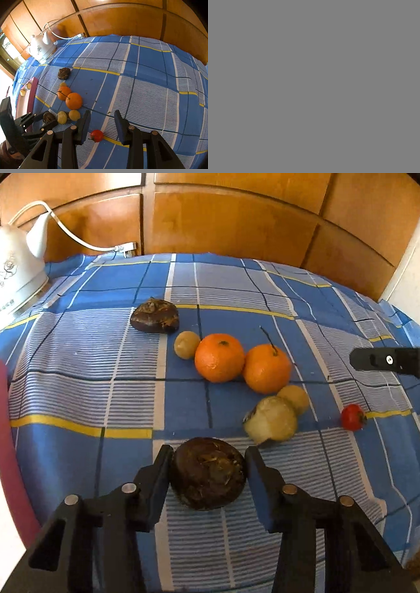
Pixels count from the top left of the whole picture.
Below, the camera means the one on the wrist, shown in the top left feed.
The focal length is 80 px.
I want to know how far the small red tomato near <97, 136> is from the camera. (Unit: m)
about 0.132 metres
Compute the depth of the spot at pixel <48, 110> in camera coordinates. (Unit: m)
about 0.208 metres
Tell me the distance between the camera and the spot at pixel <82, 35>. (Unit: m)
about 0.356 metres
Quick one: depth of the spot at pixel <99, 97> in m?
about 0.192 metres
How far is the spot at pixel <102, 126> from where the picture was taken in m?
about 0.160 metres
